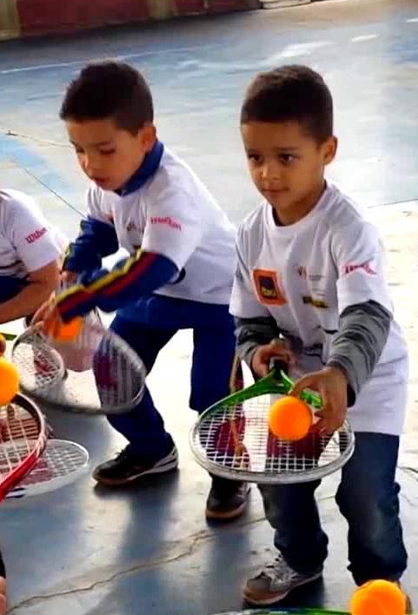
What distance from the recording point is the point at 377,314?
2512mm

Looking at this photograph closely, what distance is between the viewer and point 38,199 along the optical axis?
250 inches

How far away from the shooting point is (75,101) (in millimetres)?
3206

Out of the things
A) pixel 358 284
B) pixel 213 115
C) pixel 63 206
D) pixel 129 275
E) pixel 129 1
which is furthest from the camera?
pixel 129 1

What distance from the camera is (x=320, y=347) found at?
2.78 m

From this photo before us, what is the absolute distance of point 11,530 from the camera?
3.34m

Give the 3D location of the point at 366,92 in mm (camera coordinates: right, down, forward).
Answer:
(1051, -1436, 8269)

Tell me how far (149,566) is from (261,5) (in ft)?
32.2

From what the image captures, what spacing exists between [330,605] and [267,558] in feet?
0.92

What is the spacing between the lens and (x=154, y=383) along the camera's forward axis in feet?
13.9

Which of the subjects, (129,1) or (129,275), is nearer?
(129,275)

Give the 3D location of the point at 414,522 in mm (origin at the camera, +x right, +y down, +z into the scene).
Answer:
(541, 564, 3200)

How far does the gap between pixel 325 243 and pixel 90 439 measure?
158 cm

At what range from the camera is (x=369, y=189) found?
6183 mm

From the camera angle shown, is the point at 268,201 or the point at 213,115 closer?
the point at 268,201

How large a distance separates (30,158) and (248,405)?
189 inches

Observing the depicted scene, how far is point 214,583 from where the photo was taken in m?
3.03

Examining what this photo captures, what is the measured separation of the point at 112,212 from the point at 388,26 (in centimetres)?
758

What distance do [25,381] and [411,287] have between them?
6.67ft

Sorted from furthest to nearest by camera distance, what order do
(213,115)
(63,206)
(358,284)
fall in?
1. (213,115)
2. (63,206)
3. (358,284)

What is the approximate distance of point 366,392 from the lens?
8.78 feet

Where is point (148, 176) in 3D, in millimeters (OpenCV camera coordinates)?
(-166, -355, 3342)

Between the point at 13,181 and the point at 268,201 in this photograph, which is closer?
the point at 268,201
